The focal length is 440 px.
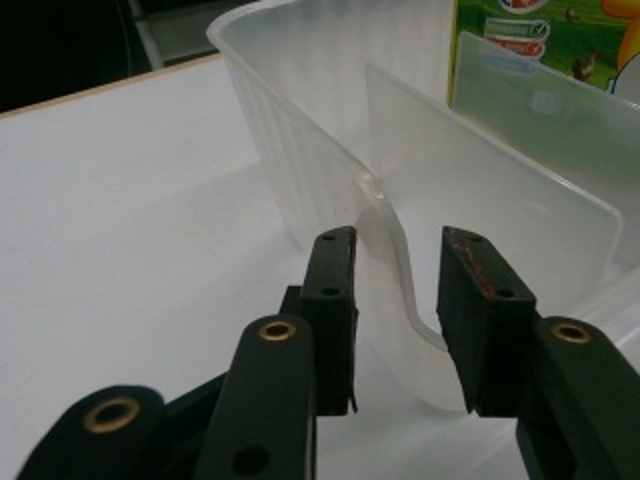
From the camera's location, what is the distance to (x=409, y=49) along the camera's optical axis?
19.3 cm

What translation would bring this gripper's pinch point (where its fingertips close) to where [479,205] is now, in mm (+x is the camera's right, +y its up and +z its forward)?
(39, 20, 42)

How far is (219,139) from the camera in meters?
0.275

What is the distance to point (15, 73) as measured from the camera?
1373 mm

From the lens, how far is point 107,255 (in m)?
0.211

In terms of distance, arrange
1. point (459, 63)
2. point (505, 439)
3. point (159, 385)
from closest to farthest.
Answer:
point (505, 439) → point (159, 385) → point (459, 63)

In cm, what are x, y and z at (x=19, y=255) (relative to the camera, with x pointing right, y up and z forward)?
(-14.3, -0.7, 21.8)

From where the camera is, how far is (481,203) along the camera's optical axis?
152mm

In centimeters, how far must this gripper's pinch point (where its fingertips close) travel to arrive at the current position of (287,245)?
9.6

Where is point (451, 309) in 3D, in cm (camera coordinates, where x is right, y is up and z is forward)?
(2.8, -1.5, 9.0)

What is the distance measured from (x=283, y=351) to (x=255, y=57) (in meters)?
0.131

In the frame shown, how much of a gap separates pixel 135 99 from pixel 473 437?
31.6 centimetres

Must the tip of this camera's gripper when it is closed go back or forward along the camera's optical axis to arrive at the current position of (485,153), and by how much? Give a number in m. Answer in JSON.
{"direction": "forward", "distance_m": 0.021}

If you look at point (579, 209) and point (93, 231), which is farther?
point (93, 231)

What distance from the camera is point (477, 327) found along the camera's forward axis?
0.248ft

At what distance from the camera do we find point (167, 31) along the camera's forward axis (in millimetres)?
1484

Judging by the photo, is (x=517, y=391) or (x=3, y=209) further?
(x=3, y=209)

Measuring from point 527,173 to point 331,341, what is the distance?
0.250ft

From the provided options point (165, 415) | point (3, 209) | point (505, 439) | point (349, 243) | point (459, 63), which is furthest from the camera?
point (3, 209)

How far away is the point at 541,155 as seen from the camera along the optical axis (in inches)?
6.84

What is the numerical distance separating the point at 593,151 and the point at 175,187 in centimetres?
20.2

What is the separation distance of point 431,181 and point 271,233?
79 millimetres

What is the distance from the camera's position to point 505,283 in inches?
2.96

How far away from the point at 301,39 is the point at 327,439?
145 millimetres

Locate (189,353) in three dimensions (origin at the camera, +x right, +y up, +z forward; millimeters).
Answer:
(-49, -42, 167)

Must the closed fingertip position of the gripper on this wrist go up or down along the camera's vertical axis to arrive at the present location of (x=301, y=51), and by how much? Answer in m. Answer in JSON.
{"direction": "up", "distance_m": 0.082}

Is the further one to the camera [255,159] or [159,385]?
[255,159]
